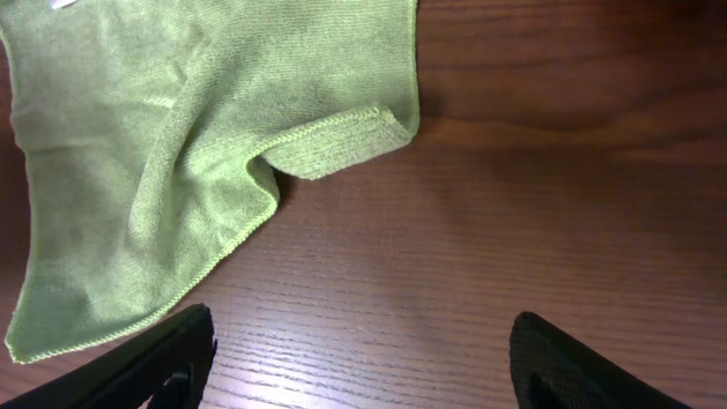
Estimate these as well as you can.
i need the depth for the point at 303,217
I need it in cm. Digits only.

21.9

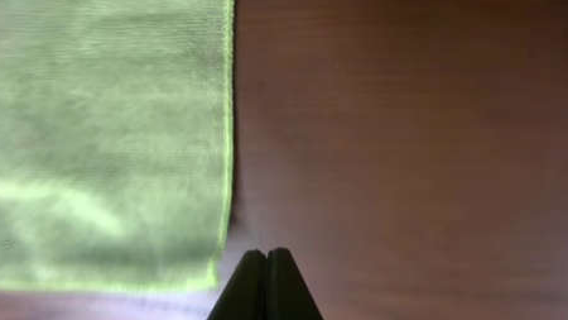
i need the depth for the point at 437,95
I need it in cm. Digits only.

21.6

